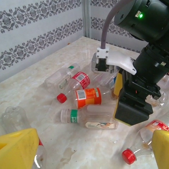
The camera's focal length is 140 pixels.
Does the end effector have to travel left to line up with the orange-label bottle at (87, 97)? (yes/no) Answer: yes
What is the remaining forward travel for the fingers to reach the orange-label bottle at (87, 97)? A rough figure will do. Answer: 295 millimeters
